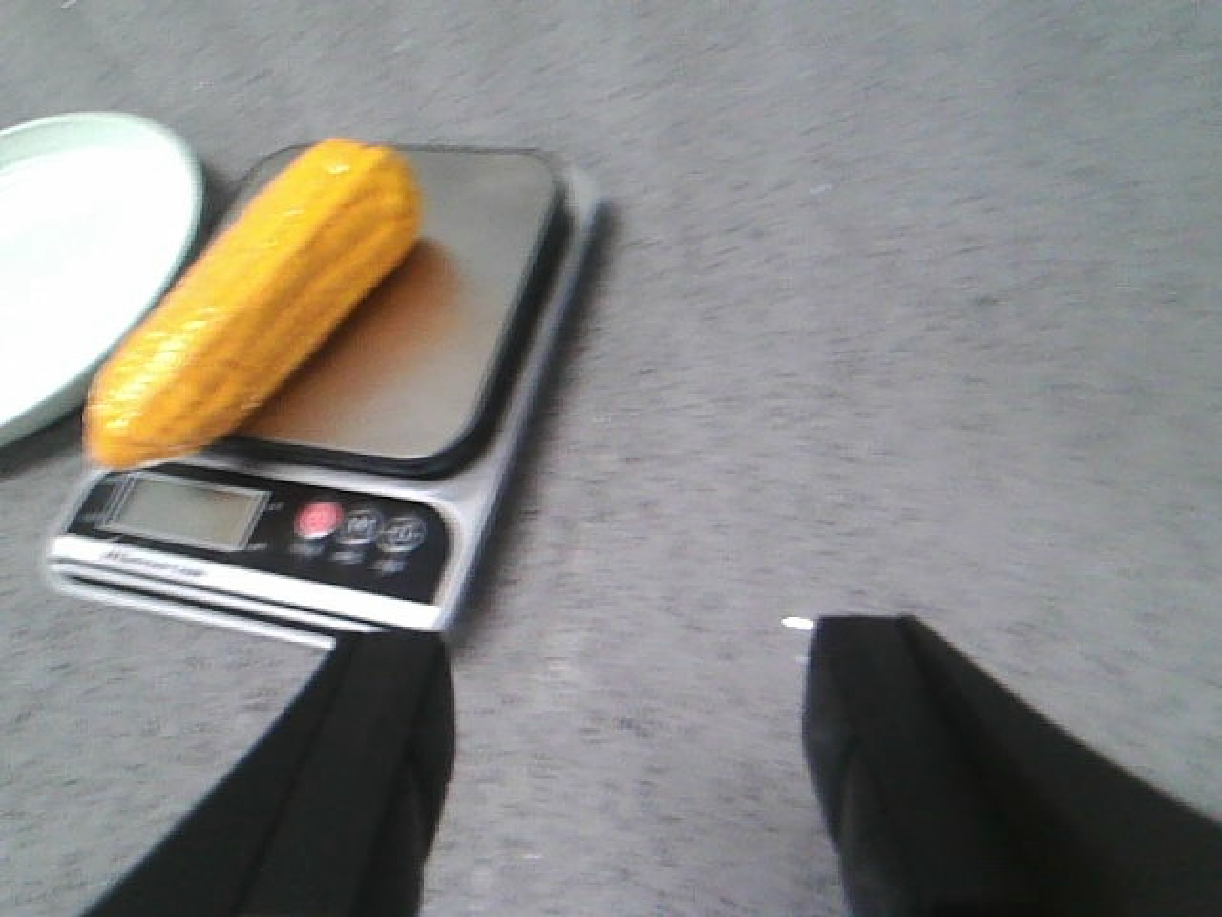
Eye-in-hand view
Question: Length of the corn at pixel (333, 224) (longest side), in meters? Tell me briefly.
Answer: In the real world, the longest dimension of the corn at pixel (333, 224) is about 0.134m.

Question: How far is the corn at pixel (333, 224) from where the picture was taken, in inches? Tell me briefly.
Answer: The corn at pixel (333, 224) lies at roughly 11.9in from the camera.

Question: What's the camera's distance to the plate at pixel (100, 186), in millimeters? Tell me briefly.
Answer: Along the camera's viewing axis, the plate at pixel (100, 186) is 441mm out.

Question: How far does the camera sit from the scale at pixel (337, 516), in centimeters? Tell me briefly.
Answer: The scale at pixel (337, 516) sits 30.1cm from the camera.

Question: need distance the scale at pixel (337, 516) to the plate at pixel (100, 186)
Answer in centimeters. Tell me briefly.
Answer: The distance separating the scale at pixel (337, 516) and the plate at pixel (100, 186) is roughly 24.9cm.

